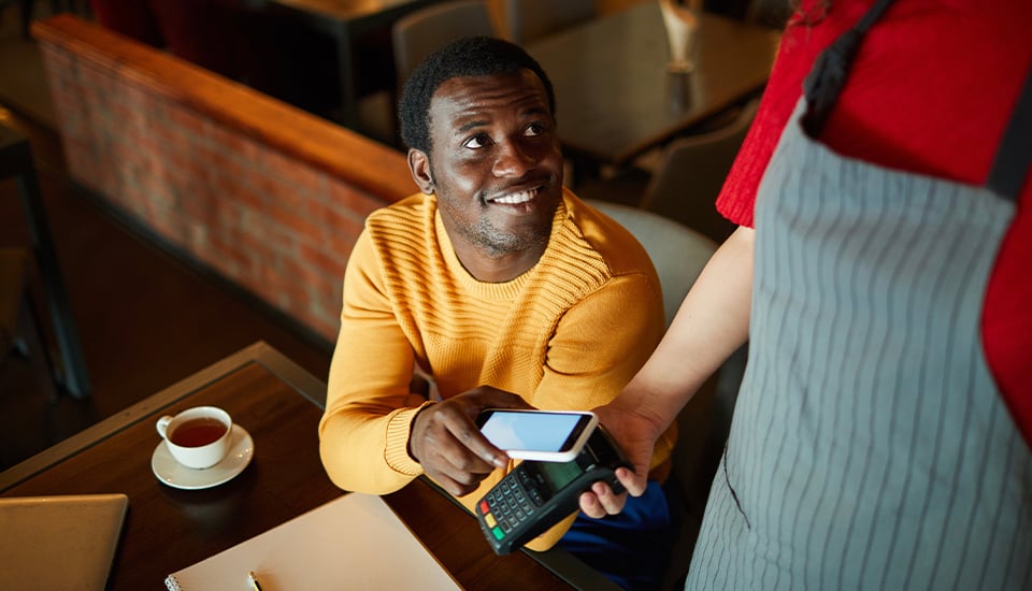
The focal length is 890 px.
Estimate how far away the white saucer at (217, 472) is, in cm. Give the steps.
Endpoints: (151, 472), (254, 447)
Actual size ≈ 14.4 cm
Size in the image = sqrt((254 - 151)^2 + (472 - 447)^2) = 106 px
Depth = focal length * actual size / size in the image = 890 * 14.4 / 106 = 120.9 cm
